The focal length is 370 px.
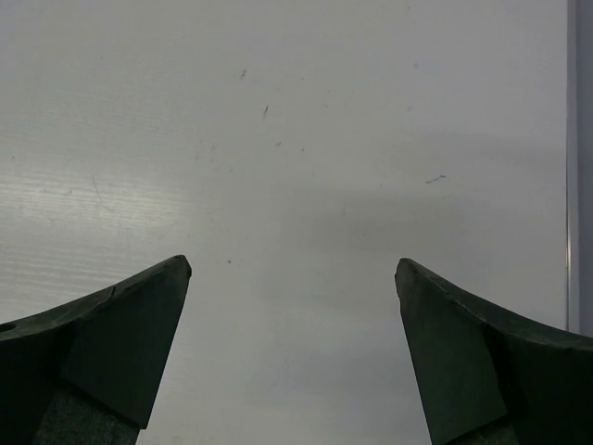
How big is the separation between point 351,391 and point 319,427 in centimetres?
3.5

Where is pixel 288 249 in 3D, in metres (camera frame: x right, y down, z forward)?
(-0.012, 0.022, 0.279)

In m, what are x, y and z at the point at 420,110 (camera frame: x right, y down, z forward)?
(0.098, -0.093, 0.306)

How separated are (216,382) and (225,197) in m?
0.135

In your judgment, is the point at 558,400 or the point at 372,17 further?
the point at 372,17

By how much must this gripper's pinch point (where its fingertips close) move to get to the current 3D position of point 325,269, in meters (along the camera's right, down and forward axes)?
(0.022, 0.019, 0.131)

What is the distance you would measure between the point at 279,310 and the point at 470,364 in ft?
0.661

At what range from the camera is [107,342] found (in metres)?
0.091

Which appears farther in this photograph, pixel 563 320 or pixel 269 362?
pixel 563 320

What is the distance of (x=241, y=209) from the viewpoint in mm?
279

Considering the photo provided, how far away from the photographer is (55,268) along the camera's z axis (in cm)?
25.9

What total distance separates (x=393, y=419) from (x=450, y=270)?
0.402 ft

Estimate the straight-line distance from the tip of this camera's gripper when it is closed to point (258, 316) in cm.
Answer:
13.5

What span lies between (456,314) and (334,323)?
7.65 inches

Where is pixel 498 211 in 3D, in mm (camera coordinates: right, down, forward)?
(163, -7, 303)

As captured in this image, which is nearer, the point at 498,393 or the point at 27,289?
the point at 498,393

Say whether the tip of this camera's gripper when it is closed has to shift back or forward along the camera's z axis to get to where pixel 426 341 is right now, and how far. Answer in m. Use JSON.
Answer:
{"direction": "back", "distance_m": 0.037}

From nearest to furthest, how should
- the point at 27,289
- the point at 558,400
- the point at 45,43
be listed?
the point at 558,400 < the point at 27,289 < the point at 45,43

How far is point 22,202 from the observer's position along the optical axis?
0.262 m

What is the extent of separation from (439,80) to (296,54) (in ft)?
0.408

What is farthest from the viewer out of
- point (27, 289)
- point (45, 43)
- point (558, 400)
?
point (45, 43)

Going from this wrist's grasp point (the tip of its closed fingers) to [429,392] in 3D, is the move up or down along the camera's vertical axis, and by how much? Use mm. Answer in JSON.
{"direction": "down", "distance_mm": 34}

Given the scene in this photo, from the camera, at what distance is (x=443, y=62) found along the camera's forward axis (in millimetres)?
315

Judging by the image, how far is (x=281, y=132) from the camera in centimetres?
29.0

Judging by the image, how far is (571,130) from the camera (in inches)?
12.66

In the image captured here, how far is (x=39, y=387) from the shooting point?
68 millimetres

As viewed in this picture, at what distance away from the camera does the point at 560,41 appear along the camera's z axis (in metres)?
0.331
